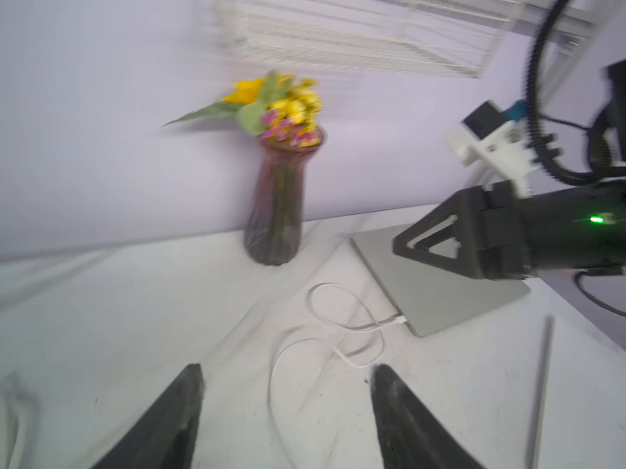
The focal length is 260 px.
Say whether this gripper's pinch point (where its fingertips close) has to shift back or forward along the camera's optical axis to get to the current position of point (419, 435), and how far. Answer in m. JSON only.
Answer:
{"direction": "back", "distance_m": 0.028}

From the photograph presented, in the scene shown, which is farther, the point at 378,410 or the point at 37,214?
the point at 37,214

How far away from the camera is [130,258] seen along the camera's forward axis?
0.407 metres

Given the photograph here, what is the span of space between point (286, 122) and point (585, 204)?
27.1 centimetres

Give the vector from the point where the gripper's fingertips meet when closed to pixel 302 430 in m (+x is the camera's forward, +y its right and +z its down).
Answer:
(0.212, -0.006, 0.163)

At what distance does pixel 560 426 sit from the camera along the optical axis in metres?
0.391

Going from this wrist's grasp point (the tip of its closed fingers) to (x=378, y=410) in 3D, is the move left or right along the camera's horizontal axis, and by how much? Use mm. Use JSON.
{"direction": "right", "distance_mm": 30}

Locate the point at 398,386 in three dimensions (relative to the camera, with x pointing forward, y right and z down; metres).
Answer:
(0.083, 0.026, 0.043)

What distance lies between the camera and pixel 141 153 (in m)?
0.366

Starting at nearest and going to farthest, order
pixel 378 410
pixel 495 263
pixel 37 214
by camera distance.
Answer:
pixel 378 410 < pixel 495 263 < pixel 37 214

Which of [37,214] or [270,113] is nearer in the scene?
[270,113]

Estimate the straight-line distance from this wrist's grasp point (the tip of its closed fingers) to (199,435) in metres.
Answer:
0.266

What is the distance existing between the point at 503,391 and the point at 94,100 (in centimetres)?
67.2

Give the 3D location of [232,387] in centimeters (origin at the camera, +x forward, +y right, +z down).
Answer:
(31.9, -10.0, 17.6)

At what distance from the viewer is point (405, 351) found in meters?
0.413

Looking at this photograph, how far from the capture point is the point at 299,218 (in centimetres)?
43.6

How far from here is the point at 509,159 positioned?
0.251 m

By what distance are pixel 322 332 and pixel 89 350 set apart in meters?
0.304

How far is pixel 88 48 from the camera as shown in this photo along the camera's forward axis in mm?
277

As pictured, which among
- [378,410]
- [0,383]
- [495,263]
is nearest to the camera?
[378,410]

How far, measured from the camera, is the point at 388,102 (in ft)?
1.655

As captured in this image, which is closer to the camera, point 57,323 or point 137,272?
point 57,323

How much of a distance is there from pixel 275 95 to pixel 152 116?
0.179 m

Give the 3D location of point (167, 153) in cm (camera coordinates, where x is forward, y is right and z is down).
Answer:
(38.2, -22.2, -11.5)

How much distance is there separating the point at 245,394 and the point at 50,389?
21.4 centimetres

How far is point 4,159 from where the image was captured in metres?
0.305

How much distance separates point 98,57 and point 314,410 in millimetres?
470
